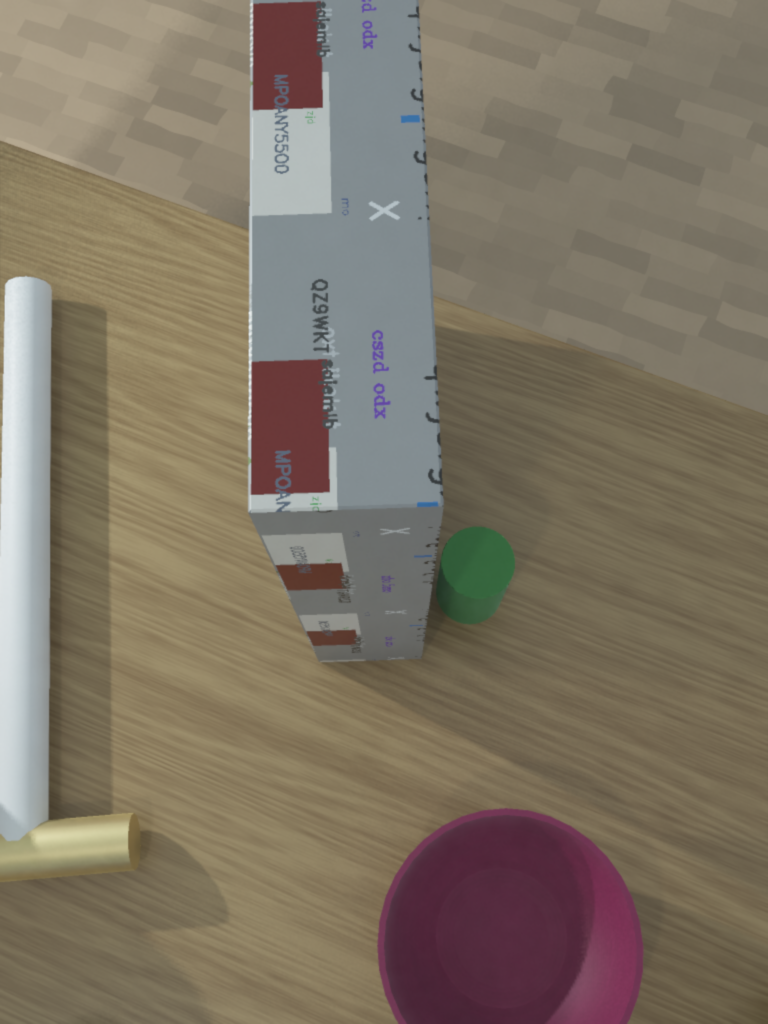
what's the real distance the cylinder at <474, 574> to the box at <343, 323>
Use centimeters. Round it. Number only.
=> 22
what's the real distance point <653, 202> to the bowl at <509, 927>
Use centimeters. Round it. Number only.
=> 109
what's the real distance point <653, 441> to point <241, 63>
Use centimeters. Round it. Number only.
=> 108
what's the real distance point <438, 253> to point <137, 726>
Use centimeters. Round it. Number only.
=> 94
what's the real distance point <7, 523> to point <204, 875>
Use centimeters. Round it. Number only.
=> 21
Which is the far one, the bowl at <509, 927> or the box at <343, 323>?
=> bowl
Depth of the cylinder at <474, 574> from the viewer? Use centimeters. Round it. Number only.
=> 50
